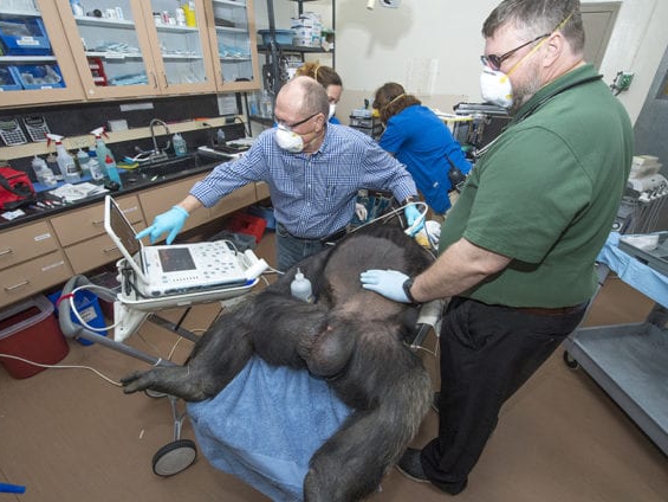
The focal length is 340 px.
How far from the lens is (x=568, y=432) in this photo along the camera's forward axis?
179cm

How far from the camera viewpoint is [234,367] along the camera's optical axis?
1231mm

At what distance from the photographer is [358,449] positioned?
0.99 metres

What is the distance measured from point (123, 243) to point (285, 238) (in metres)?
0.86

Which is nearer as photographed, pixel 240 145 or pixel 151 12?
pixel 151 12

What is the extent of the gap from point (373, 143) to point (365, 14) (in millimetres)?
3388

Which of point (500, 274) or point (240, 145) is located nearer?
point (500, 274)

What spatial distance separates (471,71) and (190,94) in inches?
115

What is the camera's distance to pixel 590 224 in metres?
0.87

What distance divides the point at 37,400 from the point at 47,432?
29 centimetres

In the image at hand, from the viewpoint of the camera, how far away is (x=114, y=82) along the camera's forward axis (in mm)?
2454

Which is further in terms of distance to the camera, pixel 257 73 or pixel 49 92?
pixel 257 73

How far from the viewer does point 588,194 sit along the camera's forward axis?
0.76m

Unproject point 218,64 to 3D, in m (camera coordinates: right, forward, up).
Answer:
(-0.99, 2.94, 1.60)

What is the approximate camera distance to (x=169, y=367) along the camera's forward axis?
1.20m

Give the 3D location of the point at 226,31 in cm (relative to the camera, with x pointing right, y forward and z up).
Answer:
(-98, 314, 201)

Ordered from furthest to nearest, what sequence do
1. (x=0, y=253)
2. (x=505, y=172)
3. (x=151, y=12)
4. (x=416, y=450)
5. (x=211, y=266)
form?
1. (x=151, y=12)
2. (x=0, y=253)
3. (x=416, y=450)
4. (x=211, y=266)
5. (x=505, y=172)

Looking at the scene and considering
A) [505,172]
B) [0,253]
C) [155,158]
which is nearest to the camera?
[505,172]

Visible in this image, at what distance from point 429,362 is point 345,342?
1.32 metres

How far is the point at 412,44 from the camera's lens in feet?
13.0

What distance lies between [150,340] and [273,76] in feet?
8.43

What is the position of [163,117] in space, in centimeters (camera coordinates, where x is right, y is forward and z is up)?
(-153, 310, 120)

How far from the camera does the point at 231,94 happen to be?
140 inches
